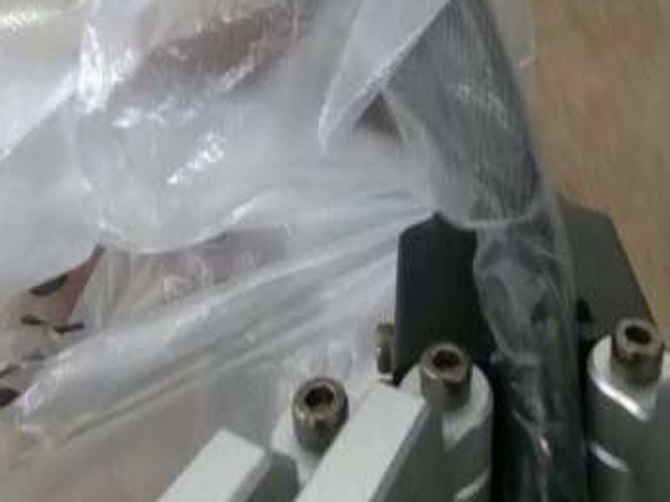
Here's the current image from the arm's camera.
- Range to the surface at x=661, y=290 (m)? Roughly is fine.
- ~0.36 m
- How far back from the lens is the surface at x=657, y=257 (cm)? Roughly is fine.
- ~37 cm
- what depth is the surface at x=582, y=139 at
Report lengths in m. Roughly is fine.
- ~0.42 m
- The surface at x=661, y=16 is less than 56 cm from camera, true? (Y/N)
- Y
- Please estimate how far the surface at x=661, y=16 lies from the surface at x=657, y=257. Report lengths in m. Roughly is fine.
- ~0.14 m
